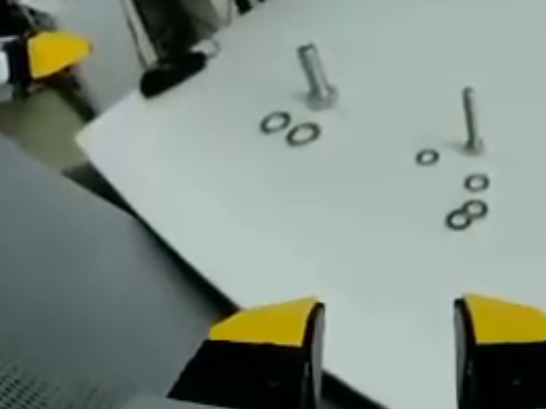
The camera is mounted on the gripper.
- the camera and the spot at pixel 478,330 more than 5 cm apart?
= yes
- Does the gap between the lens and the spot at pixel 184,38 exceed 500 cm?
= no
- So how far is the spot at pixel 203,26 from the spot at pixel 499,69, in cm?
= 237.7
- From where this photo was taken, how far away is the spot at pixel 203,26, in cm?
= 248.9
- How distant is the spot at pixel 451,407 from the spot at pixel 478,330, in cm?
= 16.6
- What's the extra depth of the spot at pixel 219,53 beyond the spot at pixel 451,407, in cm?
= 44.1
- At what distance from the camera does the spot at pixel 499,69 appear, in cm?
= 39.8
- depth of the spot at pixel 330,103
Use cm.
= 45.7
